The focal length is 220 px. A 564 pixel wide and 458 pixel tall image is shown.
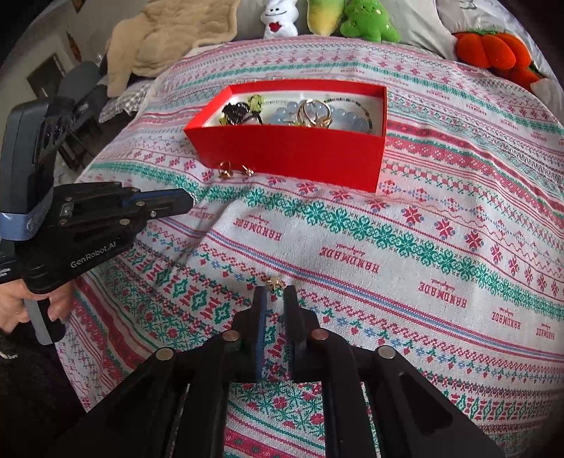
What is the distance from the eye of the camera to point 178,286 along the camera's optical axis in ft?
0.491

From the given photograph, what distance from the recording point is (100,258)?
98 millimetres

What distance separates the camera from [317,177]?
0.178m

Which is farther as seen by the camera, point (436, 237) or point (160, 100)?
point (160, 100)

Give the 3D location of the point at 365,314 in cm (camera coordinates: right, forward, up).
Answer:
(5.5, 11.9, -4.7)

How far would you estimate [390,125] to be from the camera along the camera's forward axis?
0.195 metres

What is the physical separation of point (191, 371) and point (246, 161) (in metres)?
0.178

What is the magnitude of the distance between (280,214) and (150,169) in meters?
0.190

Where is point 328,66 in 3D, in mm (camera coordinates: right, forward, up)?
(91, 281, 298)

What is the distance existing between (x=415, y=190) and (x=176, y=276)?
0.209m

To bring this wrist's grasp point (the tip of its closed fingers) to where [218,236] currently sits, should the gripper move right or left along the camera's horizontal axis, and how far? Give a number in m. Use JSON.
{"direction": "left", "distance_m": 0.046}

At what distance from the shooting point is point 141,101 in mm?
626

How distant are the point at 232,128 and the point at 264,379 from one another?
0.603 ft

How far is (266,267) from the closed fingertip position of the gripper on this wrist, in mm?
28

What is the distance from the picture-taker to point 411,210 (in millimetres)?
138

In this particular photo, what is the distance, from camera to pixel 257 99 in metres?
0.202

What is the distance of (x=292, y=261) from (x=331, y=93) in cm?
17.2

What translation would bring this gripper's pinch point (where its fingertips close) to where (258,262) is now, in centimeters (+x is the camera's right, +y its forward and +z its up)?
(-1.4, 2.5, 1.9)

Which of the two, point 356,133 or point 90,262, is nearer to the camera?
point 90,262

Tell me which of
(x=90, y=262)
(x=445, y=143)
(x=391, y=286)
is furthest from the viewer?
(x=445, y=143)

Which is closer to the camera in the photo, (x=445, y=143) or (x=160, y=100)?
(x=445, y=143)

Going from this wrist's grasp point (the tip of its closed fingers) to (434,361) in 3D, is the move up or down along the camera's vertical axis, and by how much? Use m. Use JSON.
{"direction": "down", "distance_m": 0.041}

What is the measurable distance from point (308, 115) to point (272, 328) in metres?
0.170

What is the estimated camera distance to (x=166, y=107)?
36.8 centimetres

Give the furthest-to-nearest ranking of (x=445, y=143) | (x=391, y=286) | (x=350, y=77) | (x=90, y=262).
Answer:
(x=350, y=77) → (x=445, y=143) → (x=391, y=286) → (x=90, y=262)

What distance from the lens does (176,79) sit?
46.8cm

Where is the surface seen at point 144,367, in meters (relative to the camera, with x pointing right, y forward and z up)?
(-0.046, 0.055, -0.045)
